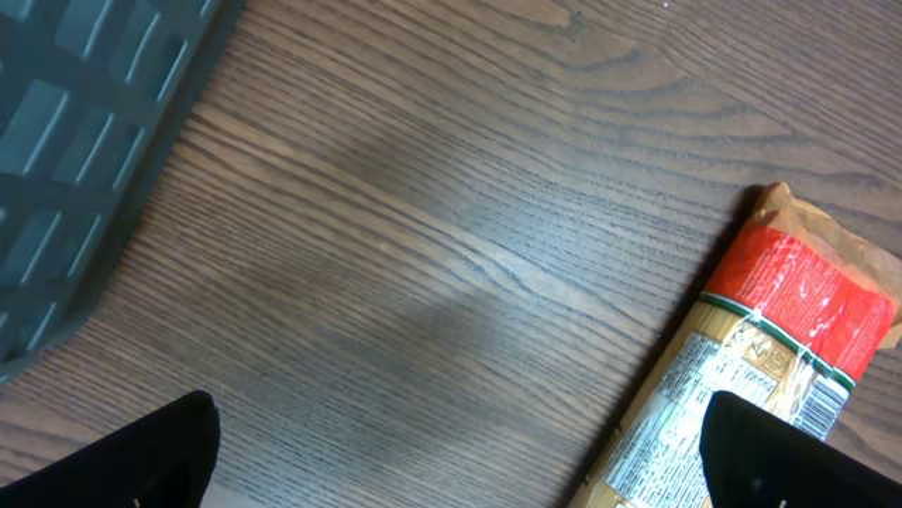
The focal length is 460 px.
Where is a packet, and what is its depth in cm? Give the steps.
Position in the image: (794, 316)
Opposite edges: (671, 341), (824, 437)
Apparent span = sqrt((824 - 671)**2 + (437 - 341)**2) = 181 px
Physical span ~ 7.9 cm
Depth = focal length * physical span / apparent span = 460 * 7.9 / 181 = 20.1 cm
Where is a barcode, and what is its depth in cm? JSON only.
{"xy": [825, 400], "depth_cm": 20.7}
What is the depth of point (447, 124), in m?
0.224
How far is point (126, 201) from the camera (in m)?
0.188
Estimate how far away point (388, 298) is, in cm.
22.2
